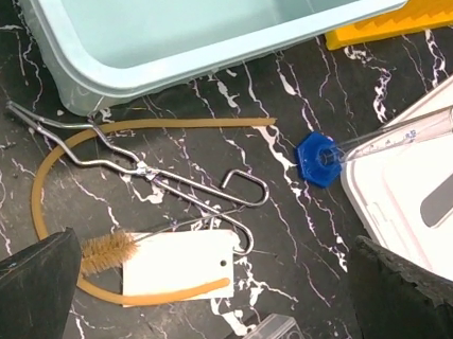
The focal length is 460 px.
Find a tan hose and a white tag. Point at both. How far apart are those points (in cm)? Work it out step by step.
Tan hose: at (154, 299), depth ~ 37.1 cm
White tag: at (179, 261), depth ~ 38.8 cm
Offset across the image ~ 3.4 cm
Depth offset = 38.8 - 37.1 = 1.7 cm
Distance = sqrt(offset across the image**2 + depth offset**2) = sqrt(3.4**2 + 1.7**2) = 3.8 cm
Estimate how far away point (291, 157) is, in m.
0.46
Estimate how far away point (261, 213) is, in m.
0.43
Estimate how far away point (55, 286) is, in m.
0.13
